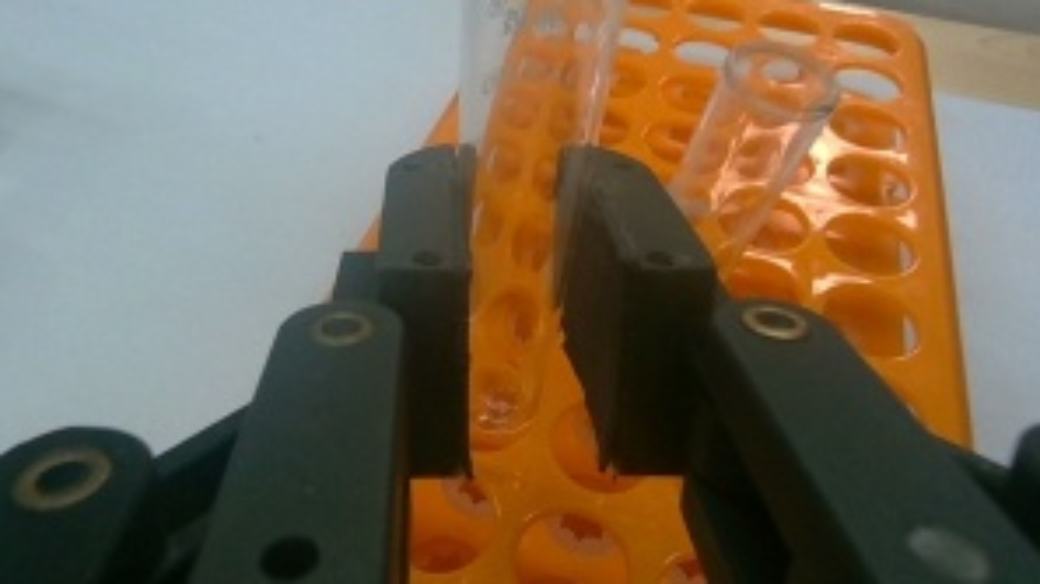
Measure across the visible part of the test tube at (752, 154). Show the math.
Physical size: about 1.5 cm
Endpoints: (697, 127), (797, 177)
Size in pixels = sqrt((797 - 697)^2 + (177 - 127)^2) = 112 px
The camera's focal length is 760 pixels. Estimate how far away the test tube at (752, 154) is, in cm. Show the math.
Depth = focal length * physical size / size in pixels = 760 * 1.5 / 112 = 10.2 cm
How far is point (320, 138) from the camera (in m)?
0.274
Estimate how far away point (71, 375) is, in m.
0.202
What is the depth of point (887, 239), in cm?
17.0
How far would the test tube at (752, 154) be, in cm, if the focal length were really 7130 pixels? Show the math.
Depth = focal length * physical size / size in pixels = 7130 * 1.5 / 112 = 95.5 cm
